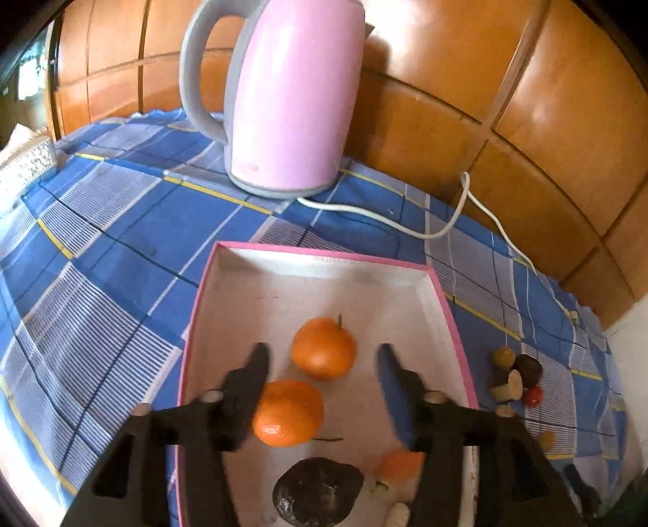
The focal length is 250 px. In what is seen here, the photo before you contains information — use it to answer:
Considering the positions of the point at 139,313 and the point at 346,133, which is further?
the point at 346,133

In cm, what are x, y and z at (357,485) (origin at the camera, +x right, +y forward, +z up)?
(1.9, 10.0, -10.8)

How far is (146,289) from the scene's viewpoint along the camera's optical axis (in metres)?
0.17

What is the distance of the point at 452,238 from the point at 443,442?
1.059ft

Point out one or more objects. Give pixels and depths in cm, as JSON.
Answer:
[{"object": "pink-rimmed tray", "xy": [203, 292], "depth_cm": 14.7}, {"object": "pink kettle", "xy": [292, 101], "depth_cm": 18.3}, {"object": "dark round fruit", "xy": [318, 495], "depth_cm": 8.9}]

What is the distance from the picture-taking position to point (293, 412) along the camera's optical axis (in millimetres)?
107

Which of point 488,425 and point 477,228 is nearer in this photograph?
point 488,425

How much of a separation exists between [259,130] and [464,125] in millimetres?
313

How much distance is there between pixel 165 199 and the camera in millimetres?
230

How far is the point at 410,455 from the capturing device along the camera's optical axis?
120 millimetres

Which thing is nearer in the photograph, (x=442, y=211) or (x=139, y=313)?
(x=139, y=313)

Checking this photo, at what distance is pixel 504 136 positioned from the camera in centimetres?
26.4

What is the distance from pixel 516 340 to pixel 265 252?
307 millimetres

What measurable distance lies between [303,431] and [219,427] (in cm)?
5.9

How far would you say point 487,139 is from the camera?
0.934 ft

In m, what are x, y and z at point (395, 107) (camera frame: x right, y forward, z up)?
(0.116, 0.305, 0.272)

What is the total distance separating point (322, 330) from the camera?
0.462 feet

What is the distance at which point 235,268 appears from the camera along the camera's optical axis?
0.607 ft
